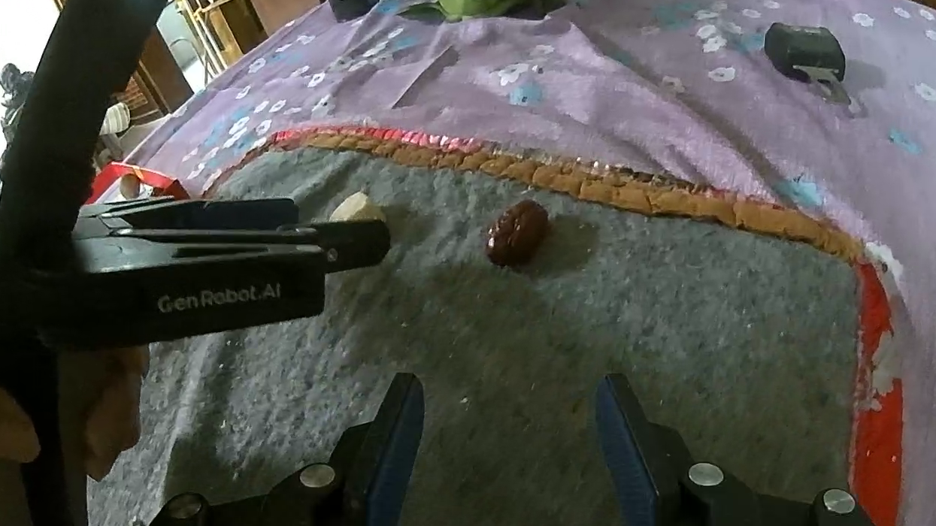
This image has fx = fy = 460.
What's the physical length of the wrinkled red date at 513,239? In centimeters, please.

Roughly 3 centimeters.

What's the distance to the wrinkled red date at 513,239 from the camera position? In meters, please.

Roughly 0.18 meters.

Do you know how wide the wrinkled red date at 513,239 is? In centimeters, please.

Roughly 2 centimeters.

